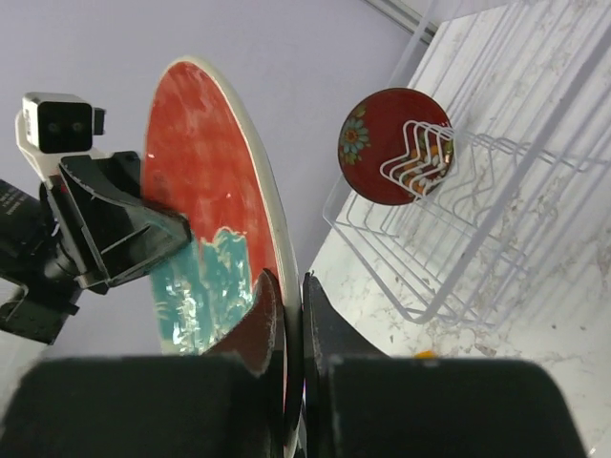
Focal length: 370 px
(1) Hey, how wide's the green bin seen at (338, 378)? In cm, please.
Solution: There isn't a green bin in this view.
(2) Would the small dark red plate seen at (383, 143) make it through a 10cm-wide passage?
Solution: no
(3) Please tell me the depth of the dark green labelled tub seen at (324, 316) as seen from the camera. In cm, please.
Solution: This photo doesn't show any dark green labelled tub.
